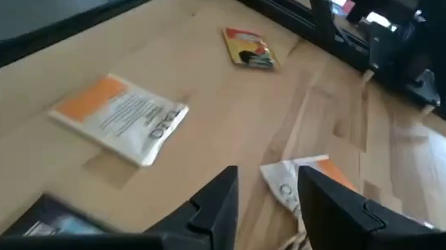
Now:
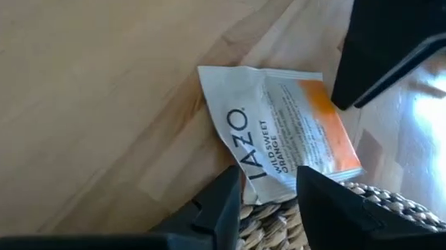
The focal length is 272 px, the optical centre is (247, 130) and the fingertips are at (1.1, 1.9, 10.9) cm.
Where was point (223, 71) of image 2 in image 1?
[272, 166]
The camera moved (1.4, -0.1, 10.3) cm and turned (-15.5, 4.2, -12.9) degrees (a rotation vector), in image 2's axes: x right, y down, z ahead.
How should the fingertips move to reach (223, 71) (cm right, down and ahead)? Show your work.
Same point in image 1: (272, 166)
Lens distortion: small
Corrected for the turn = (272, 166) rotated by (15.5, -4.2, 12.9) degrees = (252, 95)
Disparity in x = 252 - 223 = 29 px
Pixels from centre = 252 - 247 = 5 px
Depth = (focal length * move right - pixels from centre * move ahead) / disparity = (272 * 1.4 - 5 * 10.3) / 29 = (380.8 - 51.5) / 29 = 329.3 / 29 = 11.4 cm
Right of the camera = (x - centre x) * depth / focal length = (223 - 247) * 11.4 / 272 = -1.0 cm
Down from the camera = (y - centre y) * depth / focal length = (71 - 130) * 11.4 / 272 = -2.5 cm
Offset = (right, down, depth) - fingertips = (-1.0, -2.5, 11.4) - (1.1, 1.9, 10.9) = (-2.1, -4.4, 0.5) cm
Between the fingers? no
